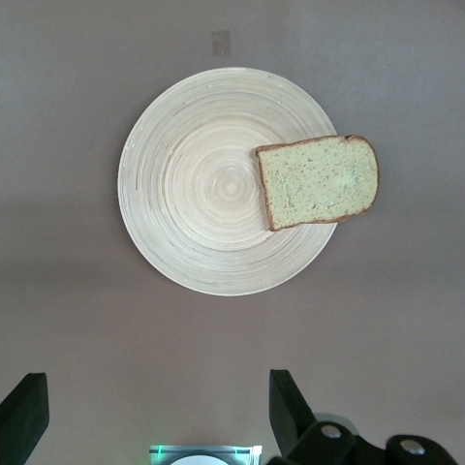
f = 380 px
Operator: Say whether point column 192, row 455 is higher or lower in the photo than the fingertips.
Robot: lower
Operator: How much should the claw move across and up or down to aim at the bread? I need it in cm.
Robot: right 18.3 centimetres; up 10.6 centimetres
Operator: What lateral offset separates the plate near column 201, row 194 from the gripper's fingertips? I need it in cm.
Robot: right 3.3 centimetres
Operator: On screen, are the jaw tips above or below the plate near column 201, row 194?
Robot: below
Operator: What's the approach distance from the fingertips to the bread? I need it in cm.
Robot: about 32.7 centimetres
